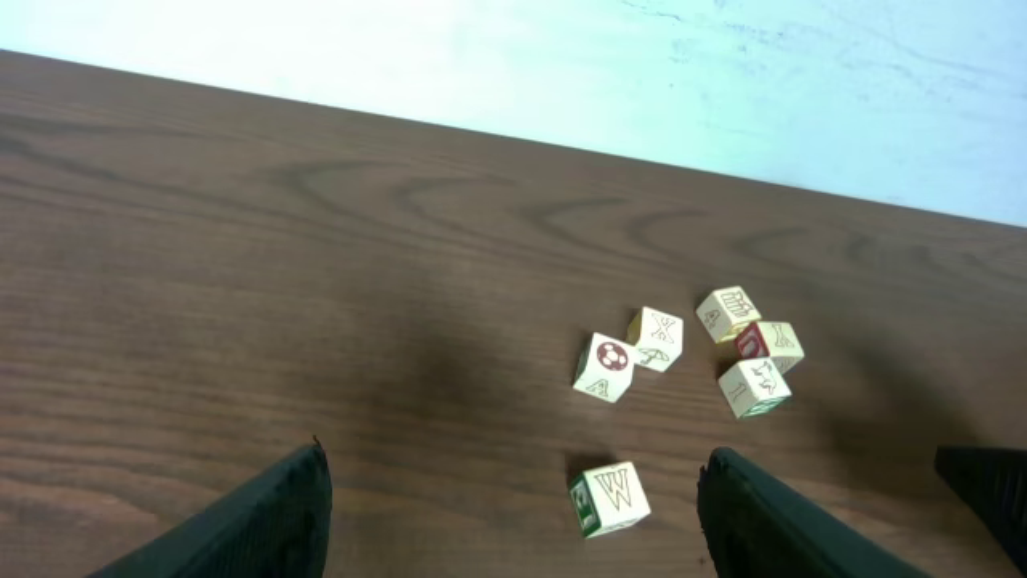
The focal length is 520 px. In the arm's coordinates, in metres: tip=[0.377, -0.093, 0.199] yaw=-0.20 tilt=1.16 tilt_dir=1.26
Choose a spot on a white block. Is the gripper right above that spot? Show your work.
White block: at (755, 386)
Spot straight below the gripper: below the image
Offset right in the image ≈ 0.210 m
Offset up in the image ≈ 0.138 m
Image right, in the arm's axes = (cos(yaw), sin(yaw)) = (cos(-0.20), sin(-0.20)) = (0.980, -0.199)
Image up, in the arm's axes = (-sin(yaw), cos(yaw)) = (0.199, 0.980)
Move = offset right × image right + offset up × image up = 0.210 × (0.980, -0.199) + 0.138 × (0.199, 0.980) = (0.233, 0.093) m
Goal = tip + move = (0.377, -0.093) + (0.233, 0.093) = (0.610, 0.000) m
Length of the move = √(0.233² + 0.093²) = 0.251 m
Lined up (within 0.02 m)? 0.251 ≥ 0.02, so no
